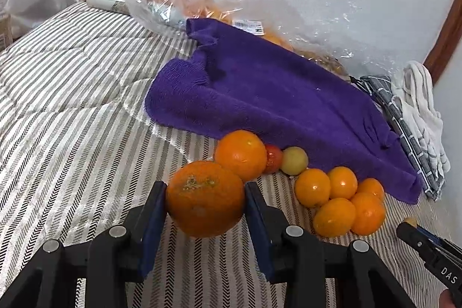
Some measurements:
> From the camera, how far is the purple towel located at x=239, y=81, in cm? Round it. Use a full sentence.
Along the camera's viewing axis, the purple towel located at x=239, y=81 is 27 cm out.
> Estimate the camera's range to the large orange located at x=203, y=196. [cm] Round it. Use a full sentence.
From the viewpoint of this photo, the large orange located at x=203, y=196 is 10 cm away.
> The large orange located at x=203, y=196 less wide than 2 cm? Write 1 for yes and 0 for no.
0
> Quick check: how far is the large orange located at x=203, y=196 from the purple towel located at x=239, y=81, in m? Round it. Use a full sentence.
A straight line from the large orange located at x=203, y=196 to the purple towel located at x=239, y=81 would be 0.20 m long.
